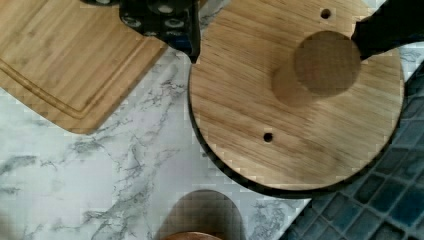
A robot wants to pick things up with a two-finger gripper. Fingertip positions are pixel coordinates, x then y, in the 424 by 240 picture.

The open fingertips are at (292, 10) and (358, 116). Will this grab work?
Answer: Yes

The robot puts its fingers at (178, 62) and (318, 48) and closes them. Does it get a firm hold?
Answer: No

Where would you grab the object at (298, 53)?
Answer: [[283, 31], [331, 118]]

